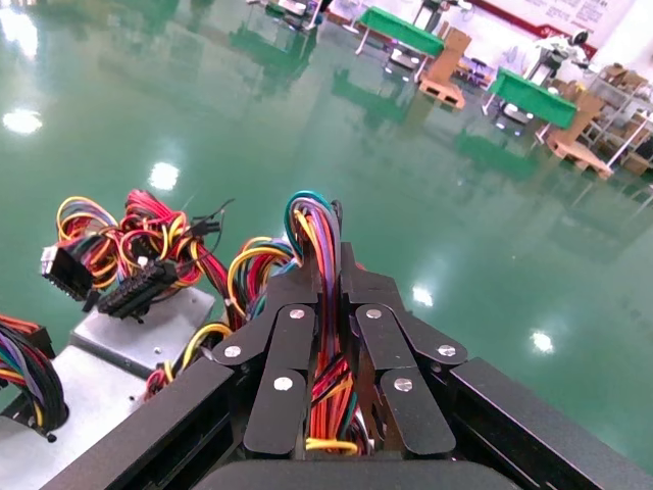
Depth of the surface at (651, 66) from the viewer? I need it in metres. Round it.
It's 5.2m away.
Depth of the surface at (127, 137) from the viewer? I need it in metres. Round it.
It's 2.0m away.
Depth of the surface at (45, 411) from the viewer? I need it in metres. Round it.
It's 0.2m away.
